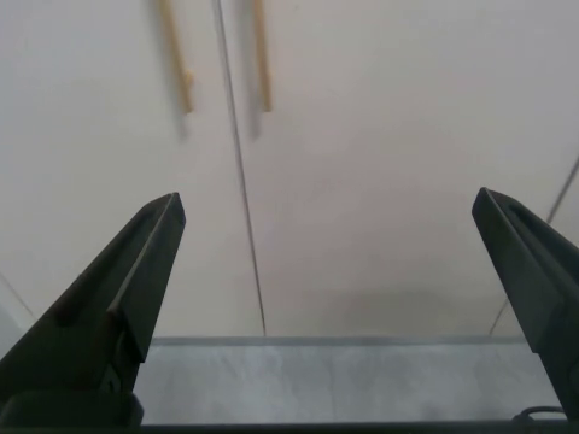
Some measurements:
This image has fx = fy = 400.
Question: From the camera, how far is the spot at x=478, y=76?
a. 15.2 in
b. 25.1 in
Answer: a

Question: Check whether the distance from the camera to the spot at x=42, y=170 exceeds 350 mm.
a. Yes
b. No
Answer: a

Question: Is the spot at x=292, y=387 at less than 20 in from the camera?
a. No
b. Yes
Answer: a

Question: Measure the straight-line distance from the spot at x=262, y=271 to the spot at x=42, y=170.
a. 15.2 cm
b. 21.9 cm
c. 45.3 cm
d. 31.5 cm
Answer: d

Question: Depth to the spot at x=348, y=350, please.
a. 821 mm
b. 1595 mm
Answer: a

